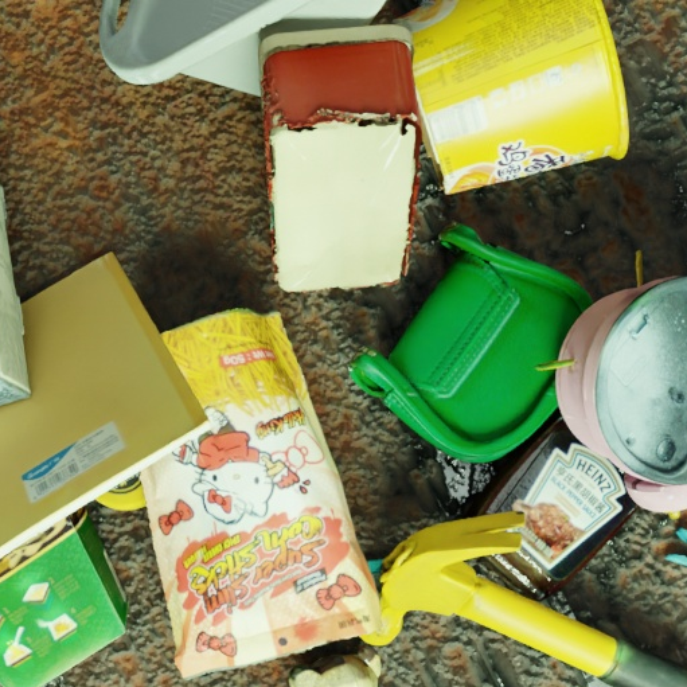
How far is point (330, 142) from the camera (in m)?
0.674
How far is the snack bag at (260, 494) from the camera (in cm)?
75.2
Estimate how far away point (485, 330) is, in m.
0.730
